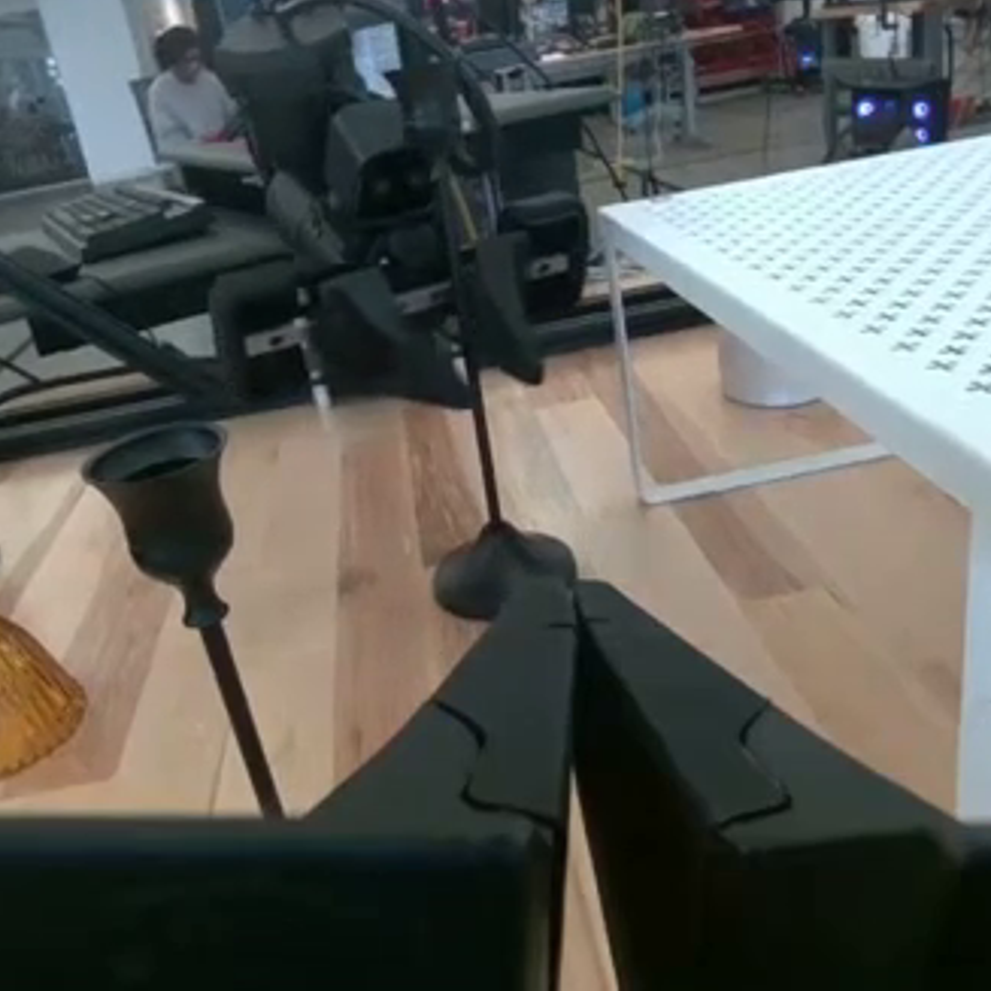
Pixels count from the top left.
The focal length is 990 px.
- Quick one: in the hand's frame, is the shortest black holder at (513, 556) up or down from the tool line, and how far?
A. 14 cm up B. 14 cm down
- B
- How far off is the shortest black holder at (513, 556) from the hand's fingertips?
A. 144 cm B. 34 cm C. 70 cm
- B
